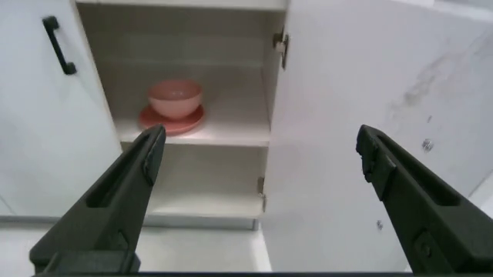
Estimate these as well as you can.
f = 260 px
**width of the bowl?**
0.124 m

